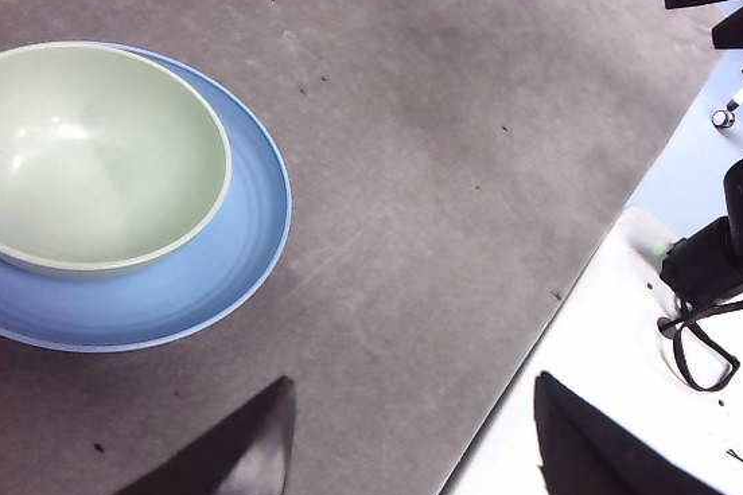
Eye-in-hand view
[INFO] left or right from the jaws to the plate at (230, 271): left
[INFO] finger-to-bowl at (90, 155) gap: 28 cm
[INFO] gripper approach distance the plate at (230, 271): 19 cm
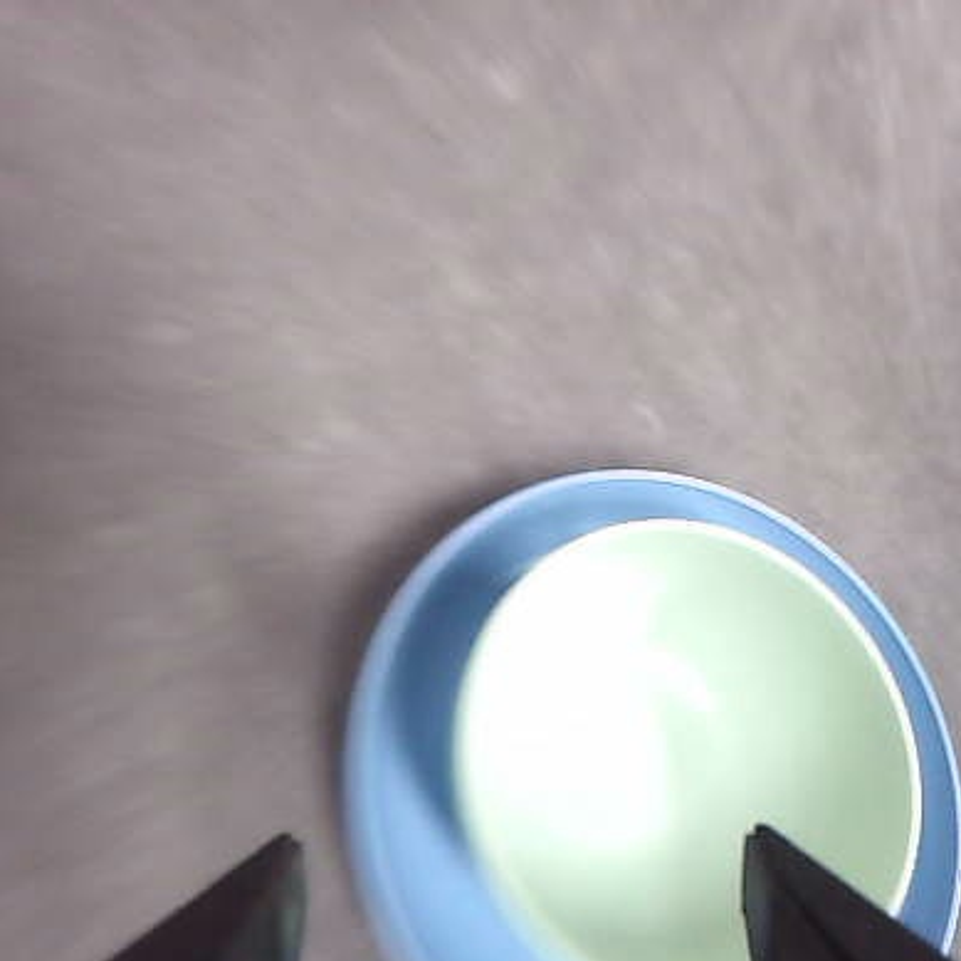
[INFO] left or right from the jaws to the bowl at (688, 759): right
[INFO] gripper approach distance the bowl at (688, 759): 22 cm
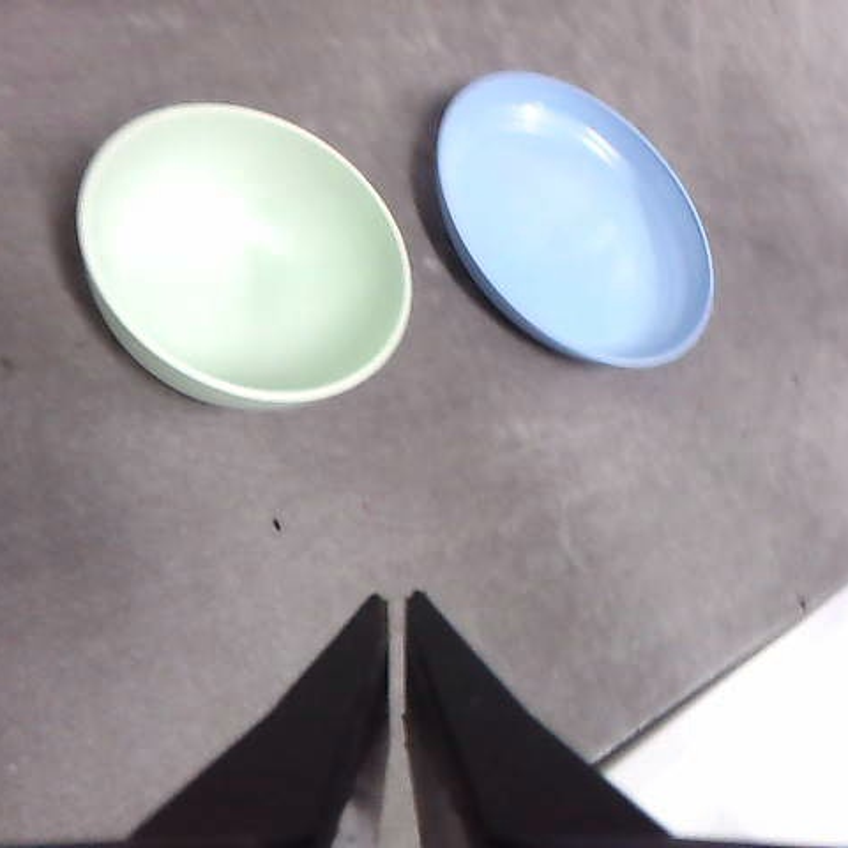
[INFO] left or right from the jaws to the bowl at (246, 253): left
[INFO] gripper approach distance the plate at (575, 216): 42 cm
